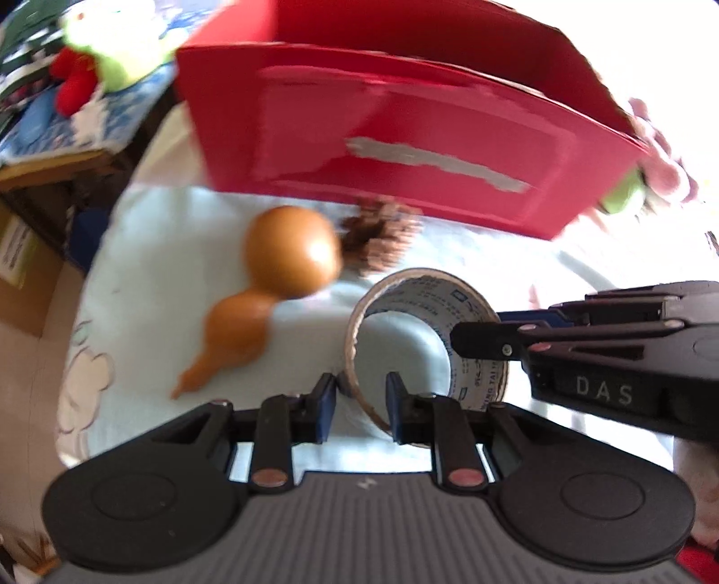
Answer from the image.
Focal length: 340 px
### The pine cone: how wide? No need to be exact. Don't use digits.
four centimetres

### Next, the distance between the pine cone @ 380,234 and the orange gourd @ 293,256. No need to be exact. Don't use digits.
five centimetres

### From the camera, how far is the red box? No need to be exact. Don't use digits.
sixteen centimetres

